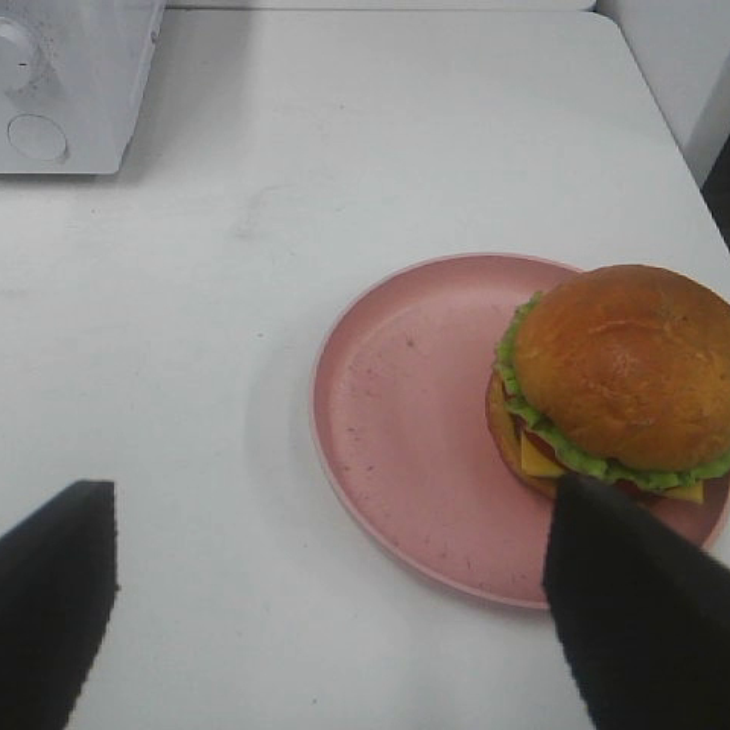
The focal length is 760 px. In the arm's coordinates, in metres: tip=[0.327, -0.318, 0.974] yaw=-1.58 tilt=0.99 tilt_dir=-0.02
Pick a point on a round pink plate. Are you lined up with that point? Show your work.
Round pink plate: at (411, 411)
Where the gripper would land if it went straight down: below the image
Gap right in the image ≈ 0.054 m
Gap up in the image ≈ 0.159 m
Image right, in the arm's axes = (cos(yaw), sin(yaw)) = (cos(-1.58), sin(-1.58)) = (-0.009, -1.000)
Image up, in the arm's axes = (-sin(yaw), cos(yaw)) = (1.000, -0.009)
Move = gap right * image right + gap up * image up = 0.054 * (-0.009, -1.000) + 0.159 * (1.000, -0.009) = (0.159, -0.055) m
New position = tip + move = (0.327, -0.318) + (0.159, -0.055) = (0.486, -0.373) m
Length of the move = sqrt(0.159^2 + (-0.055)^2) = 0.168 m
Lined up (within 0.02 m)? 0.168 >= 0.02, so no
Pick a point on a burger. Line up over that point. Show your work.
Burger: at (633, 374)
Where the gripper would land if it went straight down: below the image
Gap right in the image ≈ 0.128 m
Gap up in the image ≈ 0.120 m
Image right, in the arm's axes = (cos(yaw), sin(yaw)) = (cos(-1.58), sin(-1.58)) = (-0.009, -1.000)
Image up, in the arm's axes = (-sin(yaw), cos(yaw)) = (1.000, -0.009)
Move = gap right * image right + gap up * image up = 0.128 * (-0.009, -1.000) + 0.120 * (1.000, -0.009) = (0.119, -0.129) m
New position = tip + move = (0.327, -0.318) + (0.119, -0.129) = (0.446, -0.447) m
Length of the move = sqrt(0.119^2 + (-0.129)^2) = 0.176 m
Lined up already (within 0.02 m)? 0.176 >= 0.02, so no
